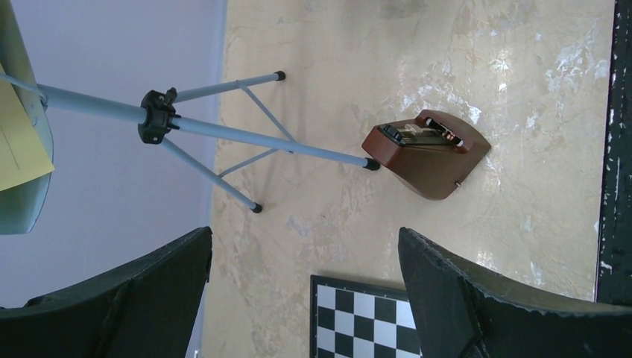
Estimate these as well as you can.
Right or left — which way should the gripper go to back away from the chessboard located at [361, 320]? Left.
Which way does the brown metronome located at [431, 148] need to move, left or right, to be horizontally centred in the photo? Left.
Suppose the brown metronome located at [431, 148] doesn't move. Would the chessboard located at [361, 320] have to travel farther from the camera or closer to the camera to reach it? Closer.
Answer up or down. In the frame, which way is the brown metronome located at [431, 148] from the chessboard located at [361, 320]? Up.
